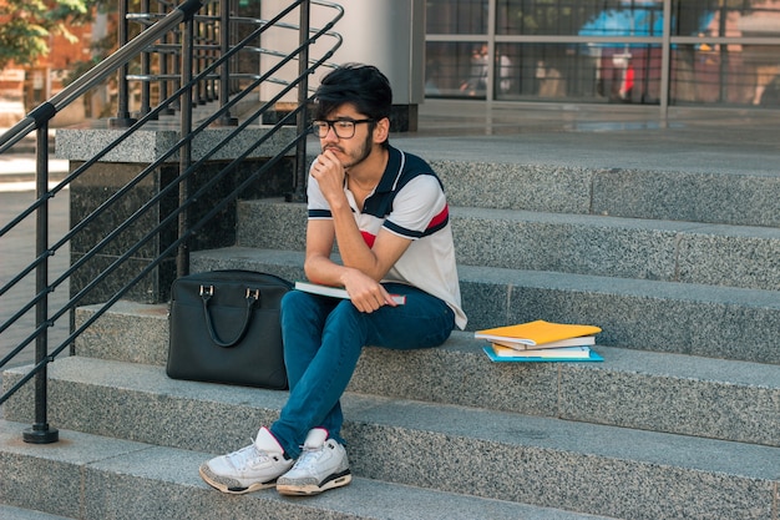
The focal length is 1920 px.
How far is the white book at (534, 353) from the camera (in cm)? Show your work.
Edges: (492, 349), (590, 352)
Real span ≈ 30.2 cm
Span in pixels = √((590 - 492)² + (352 - 349)²) = 98 px
Depth = focal length × real span / span in pixels = 1920 × 30.2 / 98 = 591.7 cm
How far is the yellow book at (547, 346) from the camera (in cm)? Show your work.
Edges: (494, 344), (595, 338)
Real span ≈ 31.3 cm
Span in pixels = √((595 - 494)² + (344 - 338)²) = 101 px
Depth = focal length × real span / span in pixels = 1920 × 31.3 / 101 = 595.0 cm
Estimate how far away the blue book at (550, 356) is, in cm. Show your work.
Edges: (485, 354), (598, 354)
Real span ≈ 34.6 cm
Span in pixels = 598 - 485 = 113 px
Depth = focal length × real span / span in pixels = 1920 × 34.6 / 113 = 587.9 cm
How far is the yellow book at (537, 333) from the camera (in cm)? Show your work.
Edges: (475, 337), (601, 329)
Real span ≈ 39.3 cm
Span in pixels = √((601 - 475)² + (337 - 329)²) = 126 px
Depth = focal length × real span / span in pixels = 1920 × 39.3 / 126 = 598.9 cm
